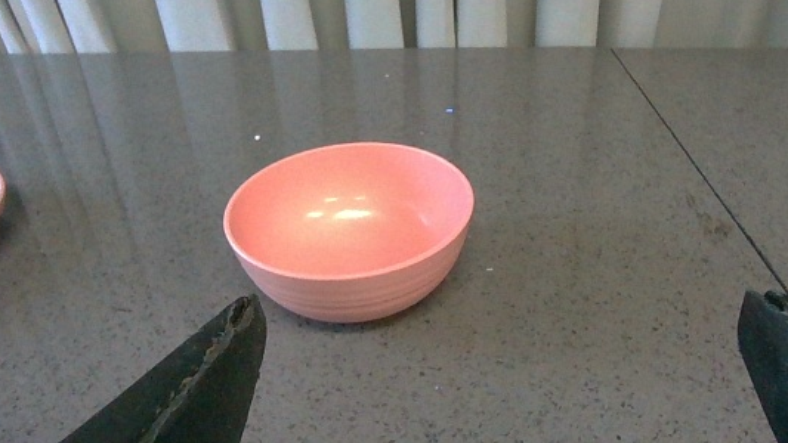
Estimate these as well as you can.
Question: Is a bowl in the frame?
Answer: Yes.

